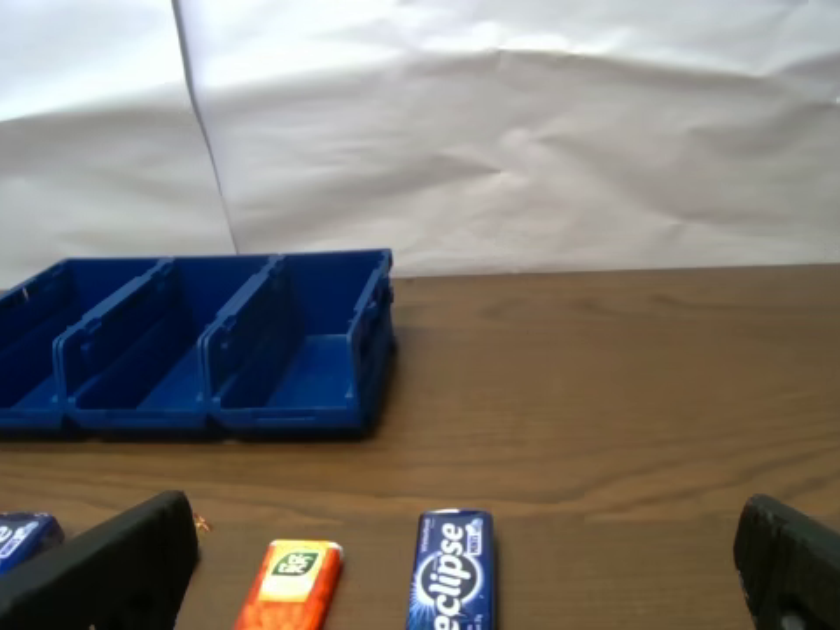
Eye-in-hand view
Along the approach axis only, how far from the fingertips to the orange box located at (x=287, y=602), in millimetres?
96 millimetres
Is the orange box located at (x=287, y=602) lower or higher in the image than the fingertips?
lower
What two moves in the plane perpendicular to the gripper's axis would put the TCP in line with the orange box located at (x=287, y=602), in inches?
3.4 inches left; 6.6 inches down
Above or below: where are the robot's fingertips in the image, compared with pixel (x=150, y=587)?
above
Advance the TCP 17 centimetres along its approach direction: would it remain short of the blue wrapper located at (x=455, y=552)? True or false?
false
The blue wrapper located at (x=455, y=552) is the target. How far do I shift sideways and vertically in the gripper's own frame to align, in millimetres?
9 millimetres left; 154 millimetres down
